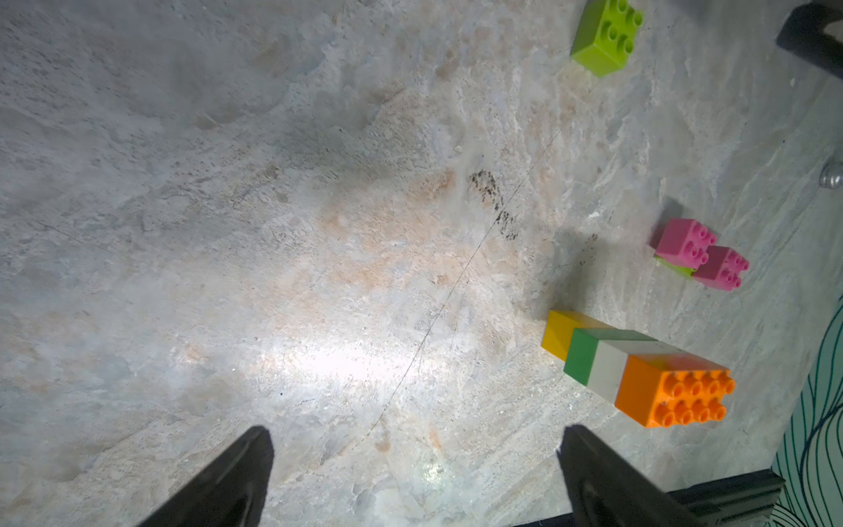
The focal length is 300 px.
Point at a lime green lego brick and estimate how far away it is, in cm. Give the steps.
Position in the image: (610, 23)
Opposite edges: (579, 27), (634, 45)
Span in the image = sqrt((634 - 579)^2 + (45 - 27)^2) = 58 px
Actual span ≈ 3.9 cm
Distance from the camera = focal length * actual span / span in the image = 300 * 3.9 / 58 = 20.2 cm
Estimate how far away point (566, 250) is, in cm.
24.2
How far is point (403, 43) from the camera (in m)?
0.17
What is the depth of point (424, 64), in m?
0.17
